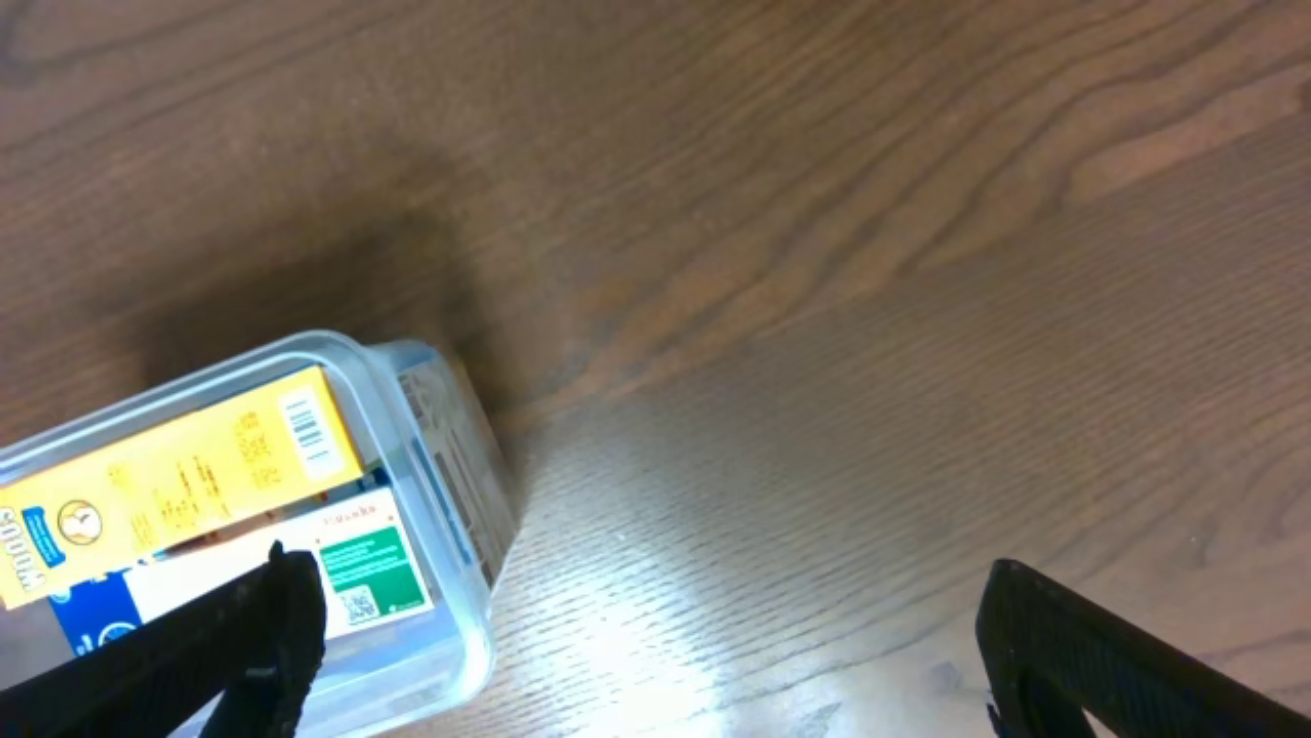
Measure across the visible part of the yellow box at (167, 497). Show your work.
Actual size ≈ 3.9 cm
Endpoints: (143, 433), (184, 540)
Apparent size = √((184 − 143)² + (540 − 433)²) = 115 px
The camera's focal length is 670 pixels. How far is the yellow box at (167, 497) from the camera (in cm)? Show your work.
Distance from the camera = focal length × actual size / apparent size = 670 × 3.9 / 115 = 22.7 cm
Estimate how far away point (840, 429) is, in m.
0.304
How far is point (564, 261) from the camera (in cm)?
29.5
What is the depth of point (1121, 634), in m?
0.071
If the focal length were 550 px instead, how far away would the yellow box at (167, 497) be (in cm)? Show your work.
Distance from the camera = focal length × actual size / apparent size = 550 × 3.9 / 115 = 18.7 cm
